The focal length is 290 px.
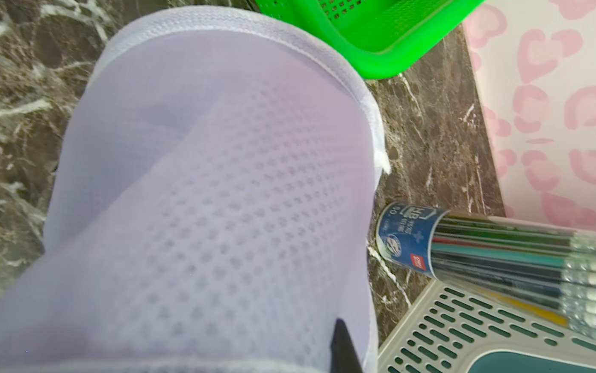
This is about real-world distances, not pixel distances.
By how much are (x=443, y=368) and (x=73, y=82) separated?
1.251 ft

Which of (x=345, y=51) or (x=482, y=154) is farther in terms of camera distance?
(x=482, y=154)

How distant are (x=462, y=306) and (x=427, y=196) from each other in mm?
129

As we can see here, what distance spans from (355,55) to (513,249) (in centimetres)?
18.1

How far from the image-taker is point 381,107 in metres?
0.31

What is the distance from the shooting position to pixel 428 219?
27.4 centimetres

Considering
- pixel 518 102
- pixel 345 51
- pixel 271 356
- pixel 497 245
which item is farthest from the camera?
pixel 518 102

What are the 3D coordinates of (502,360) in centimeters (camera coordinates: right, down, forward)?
(19.9, 15.8, 26.8)

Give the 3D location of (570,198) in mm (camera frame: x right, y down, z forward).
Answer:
(459, 20, 443)

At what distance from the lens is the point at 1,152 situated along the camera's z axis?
0.17m

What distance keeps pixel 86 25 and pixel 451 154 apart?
1.357 ft

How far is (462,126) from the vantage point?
1.337ft

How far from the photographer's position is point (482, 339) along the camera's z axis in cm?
29.0

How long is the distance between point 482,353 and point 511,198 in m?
0.35

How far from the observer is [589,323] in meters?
0.17

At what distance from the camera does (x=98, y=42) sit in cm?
18.6

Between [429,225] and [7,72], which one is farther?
[429,225]

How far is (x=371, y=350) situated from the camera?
8.6cm

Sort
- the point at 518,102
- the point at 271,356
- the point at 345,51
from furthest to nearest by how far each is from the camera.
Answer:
1. the point at 518,102
2. the point at 345,51
3. the point at 271,356

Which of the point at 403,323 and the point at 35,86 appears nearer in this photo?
the point at 35,86

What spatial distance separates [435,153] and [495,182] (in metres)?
0.19

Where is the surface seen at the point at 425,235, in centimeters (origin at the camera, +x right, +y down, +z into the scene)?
(12.3, 4.4, 26.8)

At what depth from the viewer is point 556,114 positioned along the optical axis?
395 millimetres
